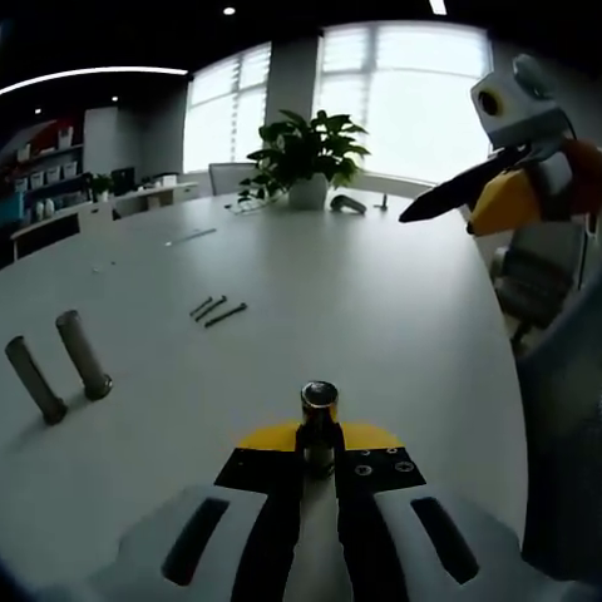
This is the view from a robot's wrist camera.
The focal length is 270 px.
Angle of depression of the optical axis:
29°
